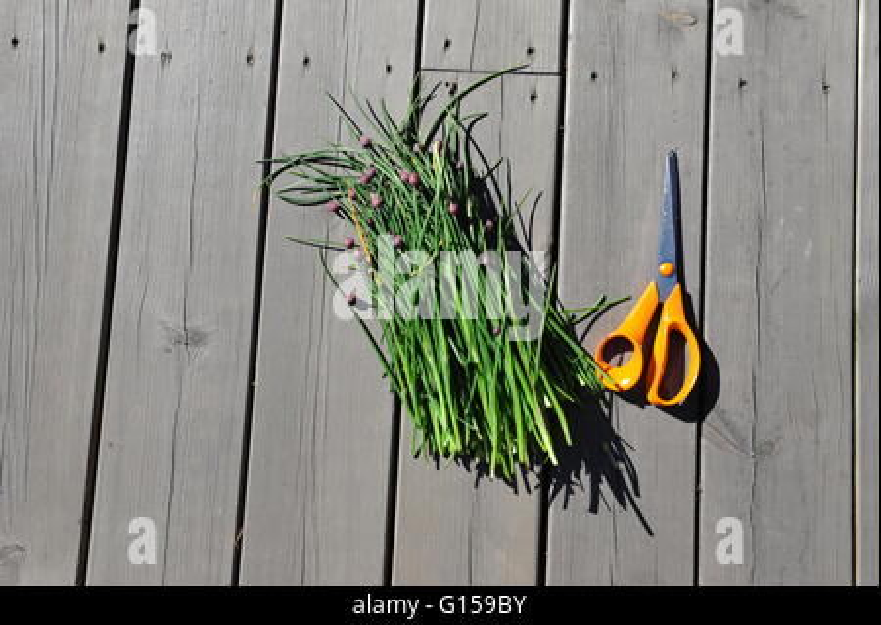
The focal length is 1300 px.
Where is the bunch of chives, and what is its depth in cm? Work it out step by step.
Pixel: (457, 347)
Endpoints: (363, 104), (531, 465)
Apparent size = sqrt((531 - 363)^2 + (465 - 104)^2) = 398 px
Physical size: about 32.4 cm
Depth = focal length * physical size / apparent size = 1300 * 32.4 / 398 = 105.8 cm
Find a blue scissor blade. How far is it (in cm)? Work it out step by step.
Pixel: (668, 228)
Endpoints: (662, 300), (672, 149)
Apparent size = sqrt((672 - 662)^2 + (300 - 149)^2) = 151 px
Physical size: about 12.5 cm
Depth = focal length * physical size / apparent size = 1300 * 12.5 / 151 = 107.6 cm
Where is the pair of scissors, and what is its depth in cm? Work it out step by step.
Pixel: (647, 314)
Endpoints: (649, 402), (674, 151)
Apparent size = sqrt((674 - 649)^2 + (402 - 151)^2) = 252 px
Physical size: about 20.6 cm
Depth = focal length * physical size / apparent size = 1300 * 20.6 / 252 = 106.3 cm
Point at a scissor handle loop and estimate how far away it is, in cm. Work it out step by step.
Pixel: (662, 351)
Endpoints: (668, 404), (678, 285)
Apparent size = sqrt((678 - 668)^2 + (404 - 285)^2) = 119 px
Physical size: about 9.8 cm
Depth = focal length * physical size / apparent size = 1300 * 9.8 / 119 = 107.1 cm
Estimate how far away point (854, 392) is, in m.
1.077
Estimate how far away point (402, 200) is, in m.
1.065
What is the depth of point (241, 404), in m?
1.077
